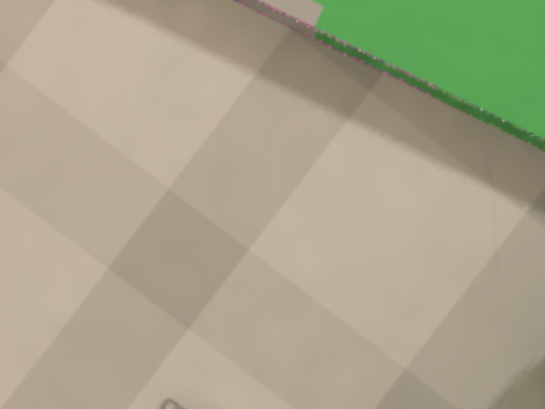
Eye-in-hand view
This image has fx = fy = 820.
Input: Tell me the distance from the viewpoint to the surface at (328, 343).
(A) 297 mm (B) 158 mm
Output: B
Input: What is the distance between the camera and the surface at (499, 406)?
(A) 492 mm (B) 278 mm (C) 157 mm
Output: C
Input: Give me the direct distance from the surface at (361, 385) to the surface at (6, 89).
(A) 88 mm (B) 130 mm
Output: A
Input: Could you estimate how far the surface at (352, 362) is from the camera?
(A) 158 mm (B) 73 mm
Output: A
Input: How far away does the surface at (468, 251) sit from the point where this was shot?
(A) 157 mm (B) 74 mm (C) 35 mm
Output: A
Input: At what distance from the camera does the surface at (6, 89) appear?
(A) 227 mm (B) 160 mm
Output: B
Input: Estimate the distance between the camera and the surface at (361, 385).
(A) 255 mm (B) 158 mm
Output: B
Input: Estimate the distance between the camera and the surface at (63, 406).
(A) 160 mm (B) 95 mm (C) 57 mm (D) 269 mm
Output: A
